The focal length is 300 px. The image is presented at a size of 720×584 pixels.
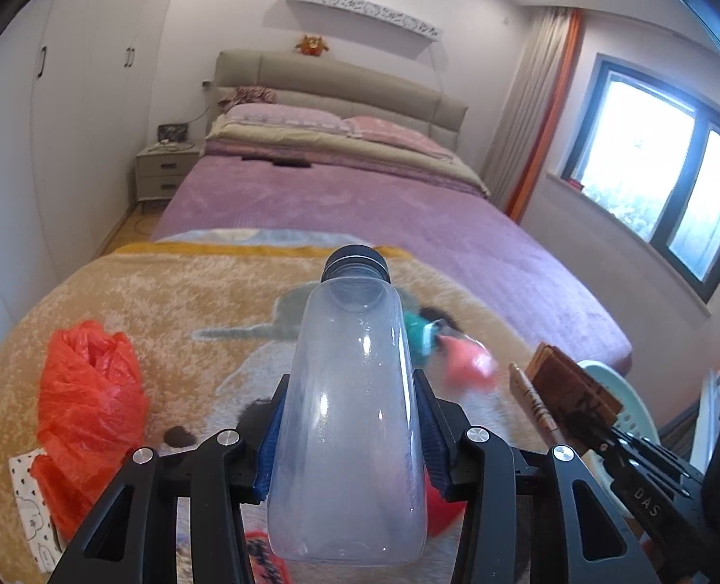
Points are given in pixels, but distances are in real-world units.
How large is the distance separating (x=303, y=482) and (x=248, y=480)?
17mm

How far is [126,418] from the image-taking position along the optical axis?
0.364 feet

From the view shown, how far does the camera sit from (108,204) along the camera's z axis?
119.3 centimetres

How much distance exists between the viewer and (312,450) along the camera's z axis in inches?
3.14

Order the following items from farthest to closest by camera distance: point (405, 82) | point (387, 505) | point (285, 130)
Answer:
point (405, 82) → point (285, 130) → point (387, 505)

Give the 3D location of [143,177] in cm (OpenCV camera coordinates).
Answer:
(-139.6, -76.5, 145.3)

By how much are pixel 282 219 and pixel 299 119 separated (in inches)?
35.96

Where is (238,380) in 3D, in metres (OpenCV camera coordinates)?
(-0.084, 0.060, 0.187)

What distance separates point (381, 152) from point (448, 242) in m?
0.790

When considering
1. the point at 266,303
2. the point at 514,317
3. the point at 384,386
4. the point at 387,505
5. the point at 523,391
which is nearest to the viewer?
the point at 387,505

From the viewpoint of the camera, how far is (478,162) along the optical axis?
245.8cm

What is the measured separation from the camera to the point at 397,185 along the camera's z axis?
138.8 centimetres

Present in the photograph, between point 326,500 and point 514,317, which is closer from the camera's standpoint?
point 326,500

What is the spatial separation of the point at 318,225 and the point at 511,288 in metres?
0.619

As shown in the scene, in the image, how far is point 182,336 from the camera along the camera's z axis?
0.196 metres

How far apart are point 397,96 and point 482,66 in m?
0.973

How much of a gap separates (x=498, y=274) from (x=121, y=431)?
1.003 meters

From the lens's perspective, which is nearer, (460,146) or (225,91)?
(225,91)

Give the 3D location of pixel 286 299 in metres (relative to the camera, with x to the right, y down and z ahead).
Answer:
(-0.064, 0.007, 0.255)

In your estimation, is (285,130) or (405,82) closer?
(285,130)

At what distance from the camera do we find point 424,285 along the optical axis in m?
0.323

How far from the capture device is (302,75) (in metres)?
1.539

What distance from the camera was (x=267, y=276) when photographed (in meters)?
0.270
